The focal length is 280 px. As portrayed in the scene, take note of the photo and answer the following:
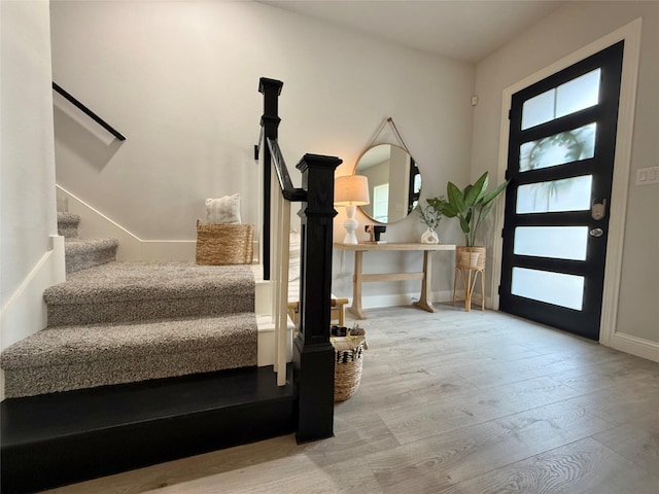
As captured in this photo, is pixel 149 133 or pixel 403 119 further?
pixel 403 119

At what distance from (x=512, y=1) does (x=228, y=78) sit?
8.51 feet

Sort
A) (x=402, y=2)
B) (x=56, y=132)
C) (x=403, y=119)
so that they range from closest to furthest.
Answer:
(x=56, y=132), (x=402, y=2), (x=403, y=119)

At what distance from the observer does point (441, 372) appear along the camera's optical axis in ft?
5.63

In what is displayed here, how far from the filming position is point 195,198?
2438 millimetres

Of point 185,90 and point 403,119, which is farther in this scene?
point 403,119

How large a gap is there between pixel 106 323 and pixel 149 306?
0.19 metres

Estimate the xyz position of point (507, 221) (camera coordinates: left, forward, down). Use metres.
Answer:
(-1.91, 3.05, -0.27)

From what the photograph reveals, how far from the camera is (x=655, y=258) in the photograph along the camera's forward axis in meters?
1.96

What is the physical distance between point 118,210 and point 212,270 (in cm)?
114

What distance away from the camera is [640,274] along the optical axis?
2031 millimetres

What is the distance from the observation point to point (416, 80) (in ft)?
10.4

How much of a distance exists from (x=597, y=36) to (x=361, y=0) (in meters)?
1.96

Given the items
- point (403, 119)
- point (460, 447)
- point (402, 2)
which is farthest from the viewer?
point (403, 119)

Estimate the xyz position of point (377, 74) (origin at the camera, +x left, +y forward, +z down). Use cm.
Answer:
(-51, 300, -183)

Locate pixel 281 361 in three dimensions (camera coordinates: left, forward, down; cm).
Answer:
(20, 119, 48)

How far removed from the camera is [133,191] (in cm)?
229

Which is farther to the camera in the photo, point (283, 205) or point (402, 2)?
point (402, 2)

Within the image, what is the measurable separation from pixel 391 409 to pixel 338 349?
15.1 inches

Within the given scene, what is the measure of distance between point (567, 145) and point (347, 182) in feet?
6.41

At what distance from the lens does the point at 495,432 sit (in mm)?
1209

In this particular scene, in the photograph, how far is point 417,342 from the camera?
216 cm

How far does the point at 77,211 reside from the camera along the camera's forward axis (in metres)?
2.17
